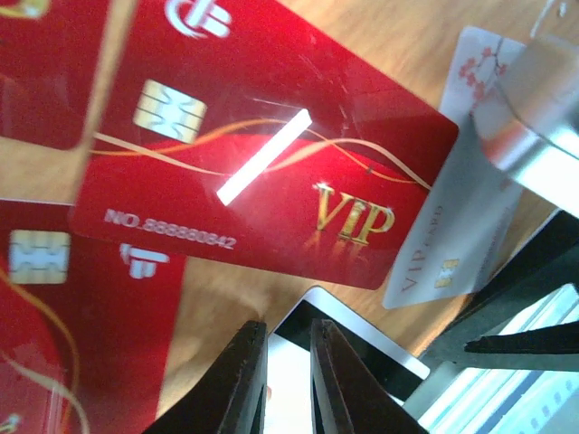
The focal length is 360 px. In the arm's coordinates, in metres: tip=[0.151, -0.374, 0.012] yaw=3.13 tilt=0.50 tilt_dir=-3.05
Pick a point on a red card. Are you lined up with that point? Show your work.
Red card: pixel (49, 36)
Going straight down, the gripper lands at: (281, 330)
Offset right in the picture ≈ -0.040 m
Offset up in the picture ≈ 0.073 m
Picture right, in the arm's axes = (cos(yaw), sin(yaw)) = (cos(3.13), sin(3.13)) = (-1.000, 0.012)
Picture up, in the arm's axes = (-sin(yaw), cos(yaw)) = (-0.012, -1.000)
Move = offset right × picture right + offset up × picture up = -0.040 × (-1.000, 0.012) + 0.073 × (-0.012, -1.000) = (0.039, -0.073) m
Goal = tip + move = (0.151, -0.374) + (0.039, -0.073) = (0.190, -0.447) m
Distance to move = √(0.039² + (-0.073)²) = 0.083 m
Lined up (within 0.02 m)? 0.083 ≥ 0.02, so no
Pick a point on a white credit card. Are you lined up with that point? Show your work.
White credit card: pixel (447, 255)
Going straight down, the gripper lands at: (281, 330)
Offset right in the picture ≈ 0.063 m
Offset up in the picture ≈ 0.009 m
Picture right, in the arm's axes = (cos(yaw), sin(yaw)) = (cos(3.13), sin(3.13)) = (-1.000, 0.012)
Picture up, in the arm's axes = (-sin(yaw), cos(yaw)) = (-0.012, -1.000)
Move = offset right × picture right + offset up × picture up = 0.063 × (-1.000, 0.012) + 0.009 × (-0.012, -1.000) = (-0.063, -0.008) m
Goal = tip + move = (0.151, -0.374) + (-0.063, -0.008) = (0.088, -0.382) m
Distance to move = √((-0.063)² + (-0.008)²) = 0.064 m
Lined up (within 0.02 m)? 0.064 ≥ 0.02, so no
